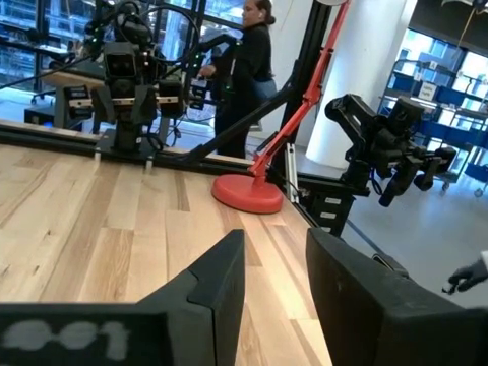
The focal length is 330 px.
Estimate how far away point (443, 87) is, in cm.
449.1
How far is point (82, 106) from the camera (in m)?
0.532
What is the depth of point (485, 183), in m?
4.592
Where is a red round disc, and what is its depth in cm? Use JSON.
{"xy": [248, 194], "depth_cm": 64.7}
